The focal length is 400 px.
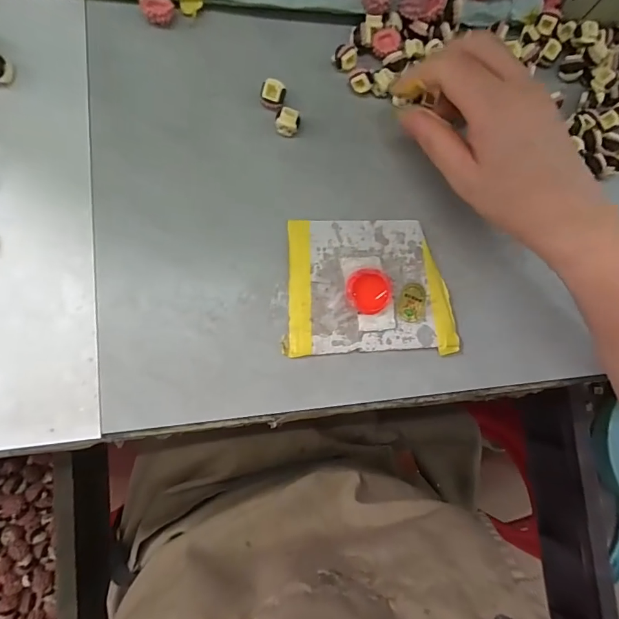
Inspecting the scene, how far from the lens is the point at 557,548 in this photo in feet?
1.773

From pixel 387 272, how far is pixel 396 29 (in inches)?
6.87

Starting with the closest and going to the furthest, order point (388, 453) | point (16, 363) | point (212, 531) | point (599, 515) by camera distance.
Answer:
point (16, 363) → point (212, 531) → point (388, 453) → point (599, 515)

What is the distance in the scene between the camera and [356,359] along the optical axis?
26.5cm

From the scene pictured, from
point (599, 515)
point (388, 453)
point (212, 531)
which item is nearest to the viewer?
point (212, 531)

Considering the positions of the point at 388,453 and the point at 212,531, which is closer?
the point at 212,531

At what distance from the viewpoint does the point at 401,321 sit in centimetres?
26.9

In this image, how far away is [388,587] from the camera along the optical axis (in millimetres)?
209

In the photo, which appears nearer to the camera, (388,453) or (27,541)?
(388,453)

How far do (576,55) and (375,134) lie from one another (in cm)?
17.2

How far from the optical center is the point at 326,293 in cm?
26.6

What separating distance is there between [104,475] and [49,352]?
1.083 ft

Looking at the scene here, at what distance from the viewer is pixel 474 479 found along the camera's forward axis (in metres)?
0.406

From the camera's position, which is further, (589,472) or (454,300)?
(589,472)

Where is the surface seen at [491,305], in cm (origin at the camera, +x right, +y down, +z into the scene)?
(13.0, -0.3, 28.1)

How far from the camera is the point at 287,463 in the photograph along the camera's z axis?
13.76 inches

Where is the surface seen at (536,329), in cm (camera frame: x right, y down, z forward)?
(16.6, 1.5, 28.7)

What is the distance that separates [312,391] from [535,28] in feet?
1.014

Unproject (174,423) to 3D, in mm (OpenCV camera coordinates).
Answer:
(-81, 69, 249)

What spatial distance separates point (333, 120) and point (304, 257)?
0.323 feet

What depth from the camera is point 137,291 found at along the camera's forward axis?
258 millimetres

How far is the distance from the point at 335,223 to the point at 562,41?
9.10 inches

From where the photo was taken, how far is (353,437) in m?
0.380
